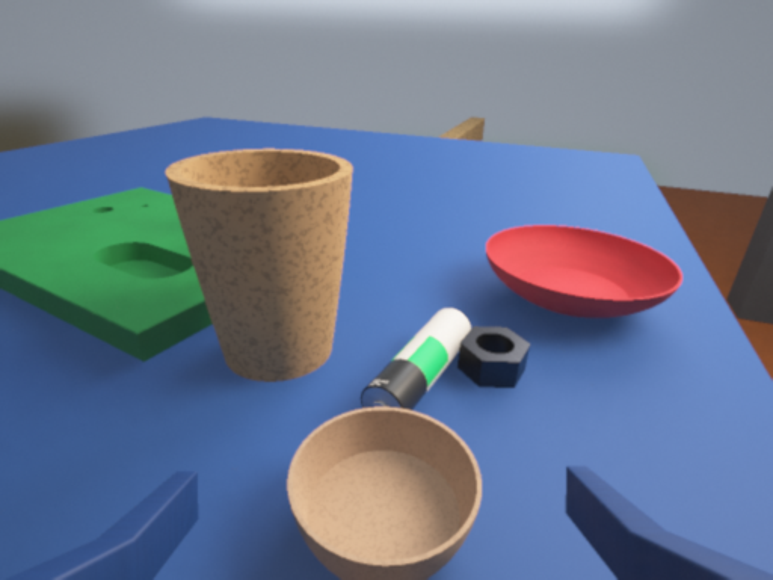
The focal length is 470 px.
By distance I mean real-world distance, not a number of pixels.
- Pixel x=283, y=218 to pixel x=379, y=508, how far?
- ~94 mm
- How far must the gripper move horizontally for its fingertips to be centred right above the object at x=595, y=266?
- ~188 mm
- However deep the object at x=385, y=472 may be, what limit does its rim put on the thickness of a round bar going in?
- ~50 mm
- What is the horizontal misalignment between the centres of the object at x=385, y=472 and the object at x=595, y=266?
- ~176 mm
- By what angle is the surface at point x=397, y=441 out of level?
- ~72 degrees
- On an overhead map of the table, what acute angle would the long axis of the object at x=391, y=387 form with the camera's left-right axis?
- ~60 degrees
